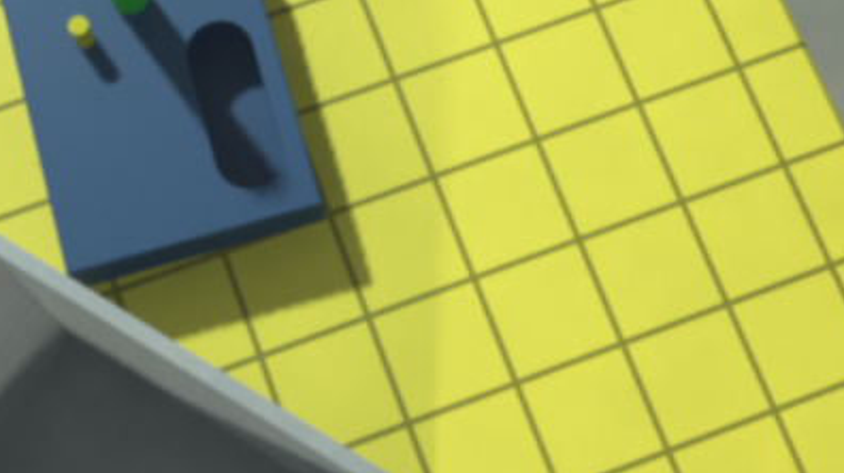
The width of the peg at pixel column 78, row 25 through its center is 5 mm.
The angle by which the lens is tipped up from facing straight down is 15°.
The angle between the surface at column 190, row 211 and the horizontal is 0°.
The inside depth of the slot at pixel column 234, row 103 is 12 mm.
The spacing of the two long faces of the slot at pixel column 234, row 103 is 17 mm.
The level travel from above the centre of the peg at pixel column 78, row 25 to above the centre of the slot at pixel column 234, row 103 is 40 mm.
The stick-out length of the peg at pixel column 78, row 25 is 9 mm.
